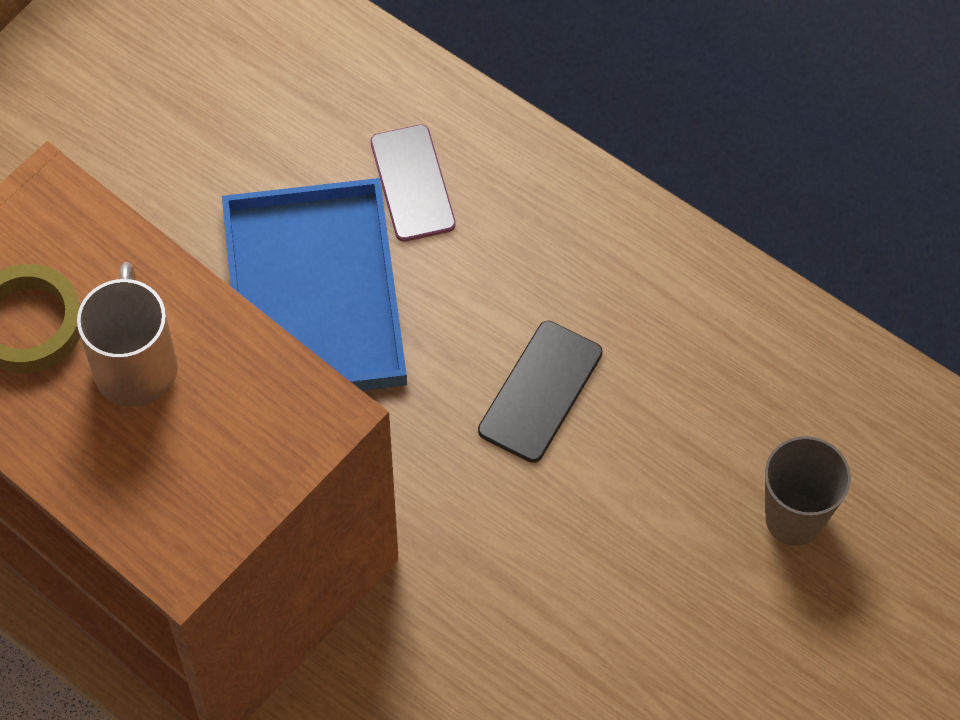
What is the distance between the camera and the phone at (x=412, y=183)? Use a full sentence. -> The phone at (x=412, y=183) sits 2.76 m from the camera.
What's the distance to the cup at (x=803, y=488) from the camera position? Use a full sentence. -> The depth at the cup at (x=803, y=488) is 2.59 m.
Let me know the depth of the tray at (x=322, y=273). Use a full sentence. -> The distance from the camera to the tray at (x=322, y=273) is 2.71 m.
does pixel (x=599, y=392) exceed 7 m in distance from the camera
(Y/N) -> N
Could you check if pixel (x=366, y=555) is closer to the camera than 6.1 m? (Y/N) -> Y
